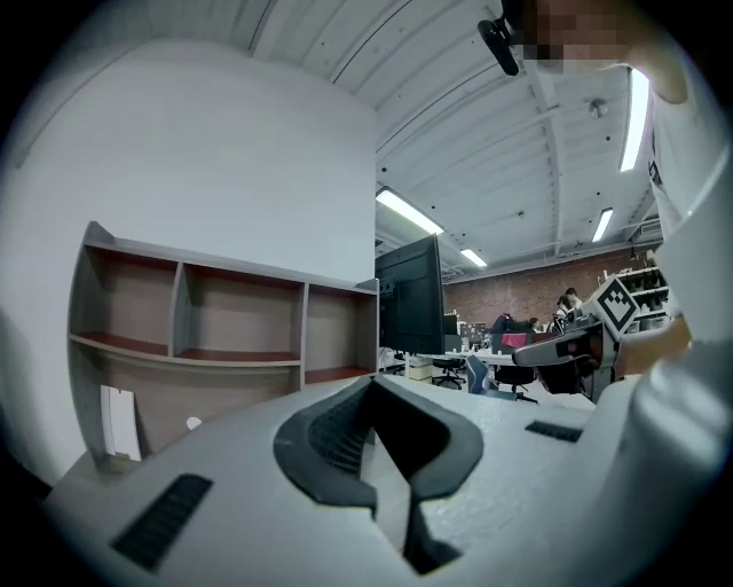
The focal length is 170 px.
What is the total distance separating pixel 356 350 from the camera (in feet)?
2.160

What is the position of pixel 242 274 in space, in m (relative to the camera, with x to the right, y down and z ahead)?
(-0.315, -0.045, 0.380)

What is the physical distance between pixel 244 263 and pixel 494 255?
526.5 cm

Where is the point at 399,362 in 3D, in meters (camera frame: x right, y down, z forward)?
(0.831, 1.844, 4.311)

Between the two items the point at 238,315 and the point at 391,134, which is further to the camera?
the point at 391,134

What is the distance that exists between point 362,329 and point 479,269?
5.408 m

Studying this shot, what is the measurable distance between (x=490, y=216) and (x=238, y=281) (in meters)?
3.521

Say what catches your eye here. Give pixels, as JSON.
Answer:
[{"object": "hutch shelves", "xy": [183, 333]}]

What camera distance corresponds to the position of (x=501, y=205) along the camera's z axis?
2.210 m

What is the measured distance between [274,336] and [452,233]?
144.69 inches

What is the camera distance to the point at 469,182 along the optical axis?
190.0cm

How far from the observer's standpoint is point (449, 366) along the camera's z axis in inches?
115.68

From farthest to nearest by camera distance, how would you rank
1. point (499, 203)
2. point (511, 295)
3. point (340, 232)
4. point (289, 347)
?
point (511, 295)
point (499, 203)
point (340, 232)
point (289, 347)

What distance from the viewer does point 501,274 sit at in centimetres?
432.2

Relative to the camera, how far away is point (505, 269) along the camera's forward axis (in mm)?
4229

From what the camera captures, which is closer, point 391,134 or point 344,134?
point 344,134

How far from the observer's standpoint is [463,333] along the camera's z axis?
231.8cm

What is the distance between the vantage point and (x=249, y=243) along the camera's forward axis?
475 mm
